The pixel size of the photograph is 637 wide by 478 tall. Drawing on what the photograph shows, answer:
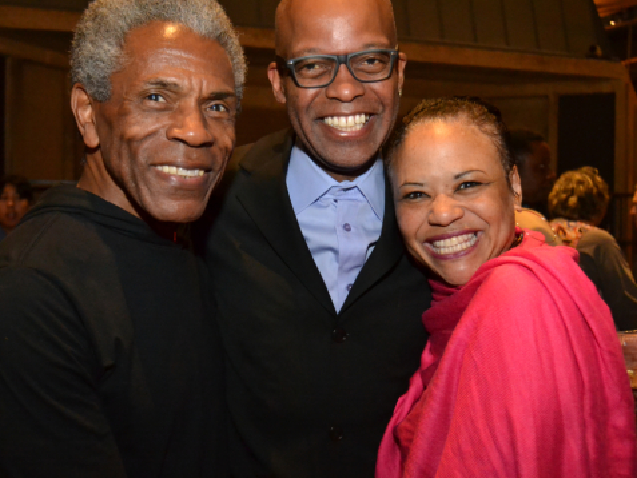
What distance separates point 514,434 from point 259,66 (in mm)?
7594

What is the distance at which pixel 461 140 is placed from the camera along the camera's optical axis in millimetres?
1522

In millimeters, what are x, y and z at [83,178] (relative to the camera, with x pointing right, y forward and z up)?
(-535, 1467, 138)

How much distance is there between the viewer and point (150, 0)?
1.36 metres

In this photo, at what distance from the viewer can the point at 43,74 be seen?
7.49 meters

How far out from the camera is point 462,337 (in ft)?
4.34

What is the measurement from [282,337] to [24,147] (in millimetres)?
6548

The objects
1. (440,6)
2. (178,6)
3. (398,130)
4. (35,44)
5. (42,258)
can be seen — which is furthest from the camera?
(440,6)

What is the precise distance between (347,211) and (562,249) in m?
0.65

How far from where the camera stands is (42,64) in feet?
24.4

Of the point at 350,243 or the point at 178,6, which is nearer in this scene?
the point at 178,6

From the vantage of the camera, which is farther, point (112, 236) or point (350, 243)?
point (350, 243)

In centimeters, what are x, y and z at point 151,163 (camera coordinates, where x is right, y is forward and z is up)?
(-35, 136, 16)

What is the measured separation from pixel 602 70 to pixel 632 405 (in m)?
9.35

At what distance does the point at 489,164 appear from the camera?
1.53 meters

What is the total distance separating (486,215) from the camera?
4.97 feet

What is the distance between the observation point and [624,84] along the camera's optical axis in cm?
955

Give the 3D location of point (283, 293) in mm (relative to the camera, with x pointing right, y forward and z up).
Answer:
(-93, 1718, -146)

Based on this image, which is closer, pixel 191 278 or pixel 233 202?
pixel 191 278

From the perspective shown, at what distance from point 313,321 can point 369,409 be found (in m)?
0.28

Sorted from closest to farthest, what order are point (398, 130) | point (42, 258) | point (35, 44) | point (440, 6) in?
point (42, 258)
point (398, 130)
point (35, 44)
point (440, 6)

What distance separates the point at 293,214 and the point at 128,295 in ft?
1.96

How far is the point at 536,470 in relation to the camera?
120 cm
